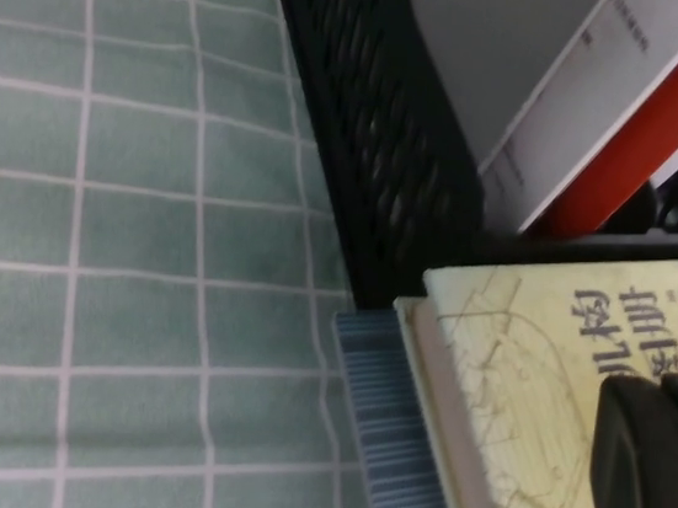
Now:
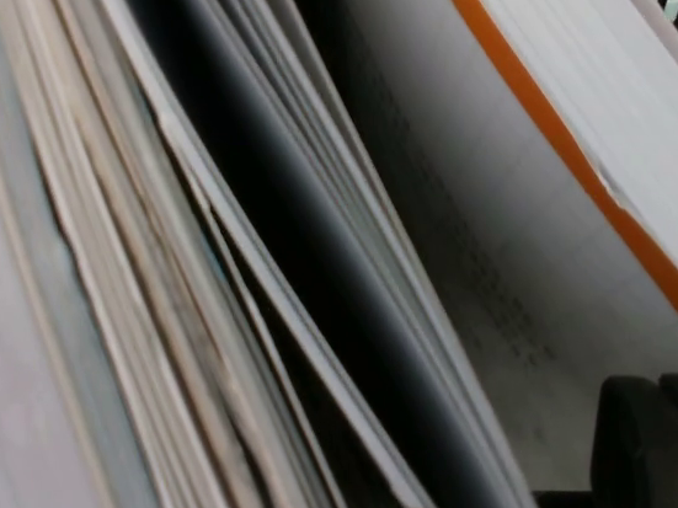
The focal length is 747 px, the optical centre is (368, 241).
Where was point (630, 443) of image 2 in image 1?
on the gripper
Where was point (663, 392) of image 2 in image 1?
on the gripper
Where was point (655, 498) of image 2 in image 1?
on the gripper
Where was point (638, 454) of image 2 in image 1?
on the gripper
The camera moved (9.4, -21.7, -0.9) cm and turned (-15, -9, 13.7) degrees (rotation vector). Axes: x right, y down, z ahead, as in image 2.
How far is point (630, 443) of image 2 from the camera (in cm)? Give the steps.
In image 1: it moves with the camera, so can't triangulate
Estimated depth: about 9.7 cm
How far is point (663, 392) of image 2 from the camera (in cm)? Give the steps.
In image 1: it moves with the camera, so can't triangulate
Estimated depth: about 10.6 cm
